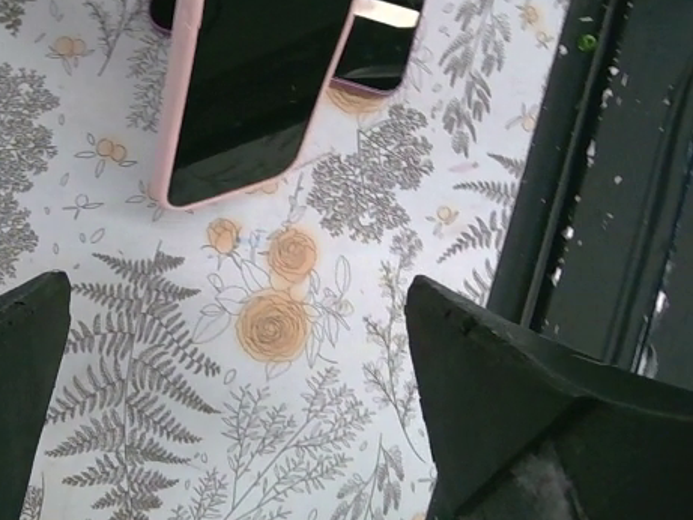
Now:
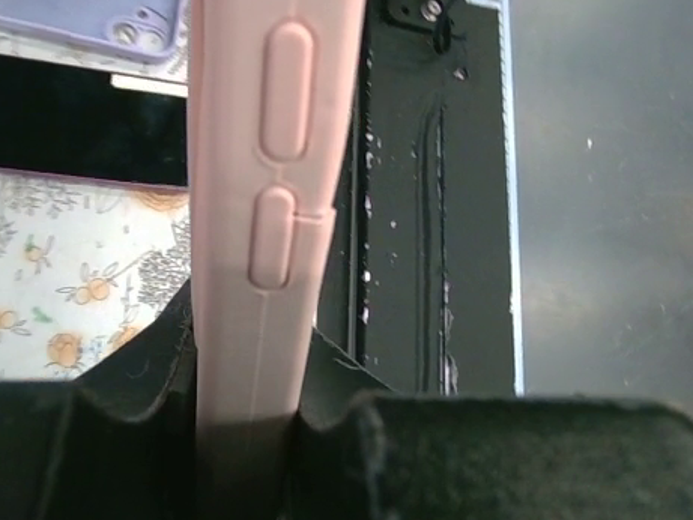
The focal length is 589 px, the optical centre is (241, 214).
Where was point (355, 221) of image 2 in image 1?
[569, 168]
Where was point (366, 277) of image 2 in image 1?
[567, 233]
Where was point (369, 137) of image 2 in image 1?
[612, 71]
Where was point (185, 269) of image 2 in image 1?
[362, 181]
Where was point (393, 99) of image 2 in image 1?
[656, 29]
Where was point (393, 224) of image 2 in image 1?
[617, 180]
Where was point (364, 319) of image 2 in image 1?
[554, 280]
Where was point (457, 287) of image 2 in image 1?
[683, 271]
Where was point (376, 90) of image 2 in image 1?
[637, 15]
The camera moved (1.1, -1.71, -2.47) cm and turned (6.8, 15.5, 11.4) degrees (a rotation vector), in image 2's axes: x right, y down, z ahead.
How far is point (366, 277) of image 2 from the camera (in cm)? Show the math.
Same point in image 1: (567, 233)
Lens distortion: small
With the camera's turn undone = (567, 233) rotated by (-6.8, -15.5, -11.4) degrees = (388, 254)
Shift in y = 254 − 277 = -23 px
Pixels from centre = 254 − 214 = 40 px
Depth = (focal length × move down − pixels from centre × move ahead) / shift = (589 × (-1.71) − 40 × (-2.47)) / (-23) = (-1007.19 − (-98.8)) / (-23) = -908.39 / (-23) = 39.5 cm
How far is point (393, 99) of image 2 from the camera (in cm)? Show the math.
Same point in image 1: (656, 29)
Lens distortion: too large to triangulate
Depth ≈ 43.2 cm
